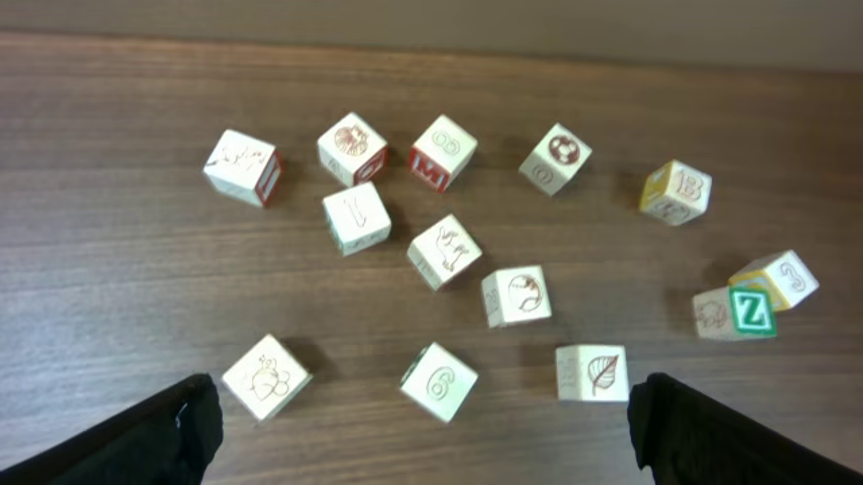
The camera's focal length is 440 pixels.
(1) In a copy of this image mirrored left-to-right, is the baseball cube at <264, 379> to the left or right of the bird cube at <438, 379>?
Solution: right
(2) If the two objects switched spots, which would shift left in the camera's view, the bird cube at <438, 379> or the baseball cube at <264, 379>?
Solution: the bird cube
